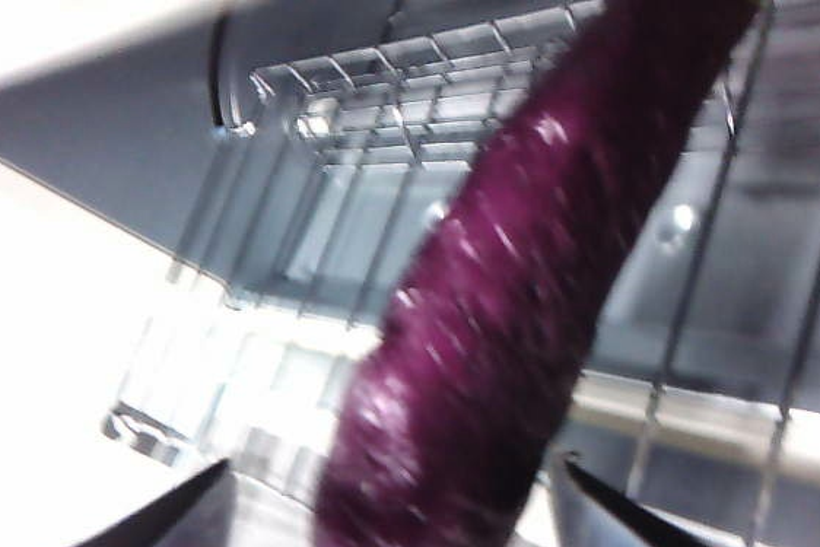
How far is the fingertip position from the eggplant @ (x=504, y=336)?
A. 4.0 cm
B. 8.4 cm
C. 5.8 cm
A

